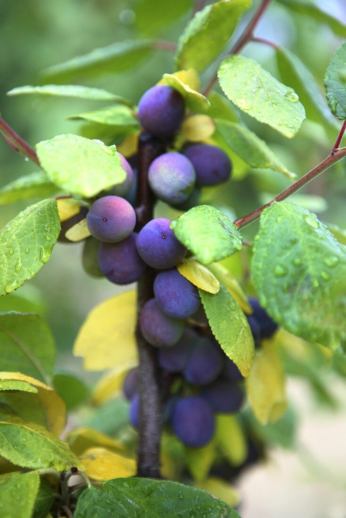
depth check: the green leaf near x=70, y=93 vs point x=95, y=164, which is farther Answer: green leaf near x=70, y=93
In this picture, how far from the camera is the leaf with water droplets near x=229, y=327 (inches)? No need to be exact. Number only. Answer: 13
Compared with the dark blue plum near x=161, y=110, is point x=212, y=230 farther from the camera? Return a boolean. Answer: false
